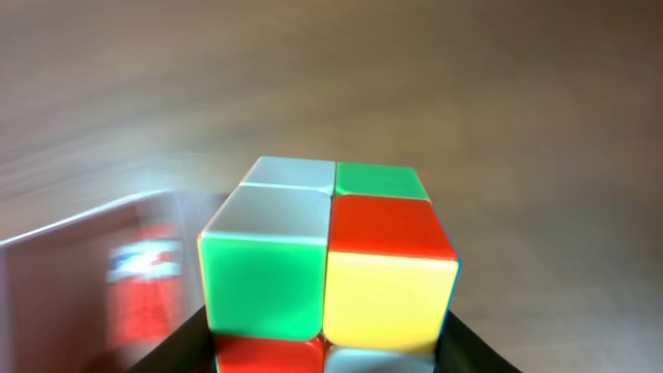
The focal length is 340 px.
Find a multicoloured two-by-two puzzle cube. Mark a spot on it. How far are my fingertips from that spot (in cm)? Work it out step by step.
Where the fingertips would meet: at (327, 308), depth ~ 9.5 cm
Multicoloured two-by-two puzzle cube: at (329, 265), depth ~ 6.5 cm
Forward = object depth - fingertip depth = 6.5 - 9.5 = -3.0 cm
Right of the fingertips ~ 0.0 cm
Down from the fingertips ~ -1.9 cm
Total distance = sqrt(forward**2 + right**2 + down**2) = sqrt((-3.0)**2 + 0.0**2 + (-1.9)**2) = 3.6 cm
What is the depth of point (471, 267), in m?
0.29
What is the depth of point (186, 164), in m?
0.35
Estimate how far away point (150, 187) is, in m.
0.35
